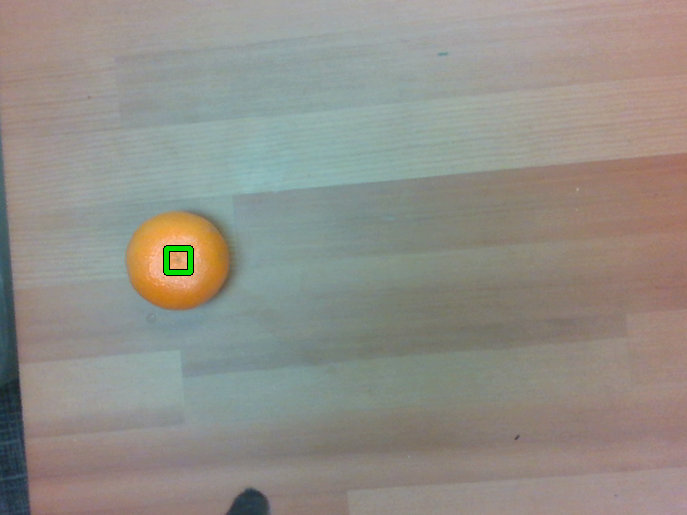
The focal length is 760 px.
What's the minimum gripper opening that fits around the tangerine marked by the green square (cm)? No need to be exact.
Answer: 5 cm
